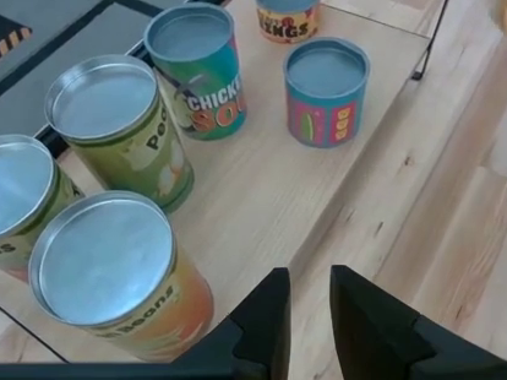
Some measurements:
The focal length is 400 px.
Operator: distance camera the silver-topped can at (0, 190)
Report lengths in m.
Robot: about 0.213 meters
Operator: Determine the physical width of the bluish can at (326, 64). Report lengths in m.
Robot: about 0.056 meters
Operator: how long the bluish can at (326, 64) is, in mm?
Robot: about 84 millimeters
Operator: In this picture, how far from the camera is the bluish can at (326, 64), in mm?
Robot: about 302 millimeters
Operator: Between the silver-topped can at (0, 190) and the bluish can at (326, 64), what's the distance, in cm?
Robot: about 23.2 centimeters
